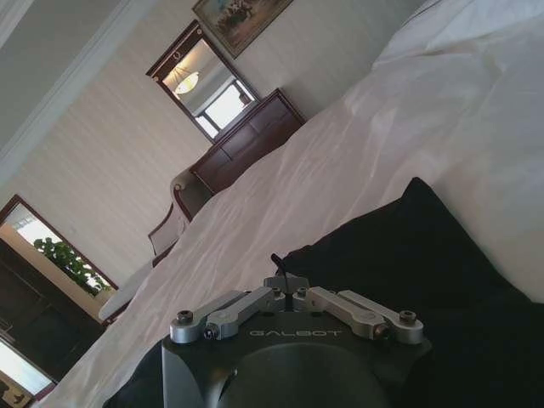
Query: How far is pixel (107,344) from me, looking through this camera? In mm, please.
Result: 744 millimeters.
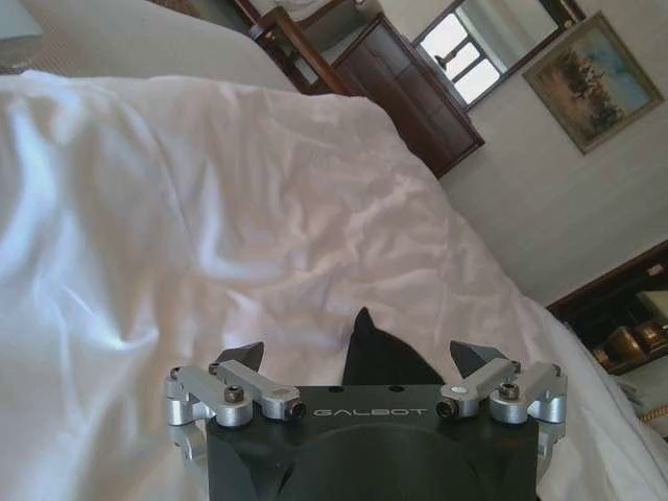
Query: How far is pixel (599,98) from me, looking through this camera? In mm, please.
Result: 3078 millimeters.
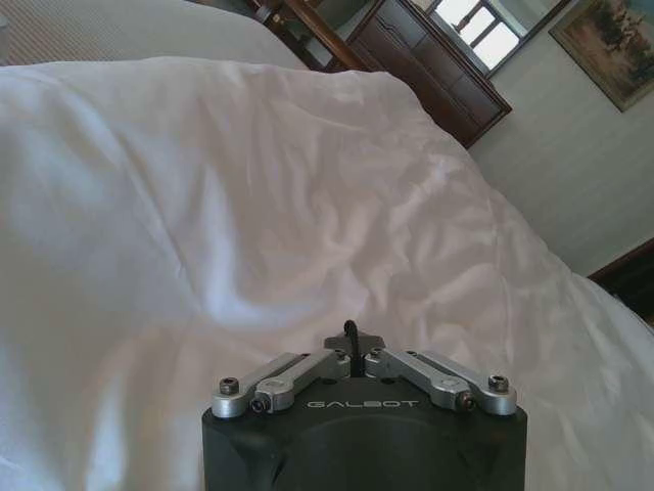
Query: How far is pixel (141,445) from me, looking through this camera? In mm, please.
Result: 166 millimeters.
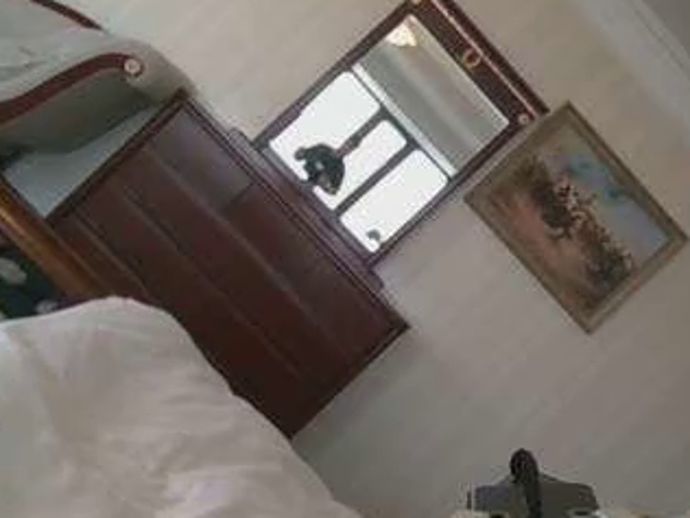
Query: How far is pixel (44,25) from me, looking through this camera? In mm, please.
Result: 3479 millimeters.
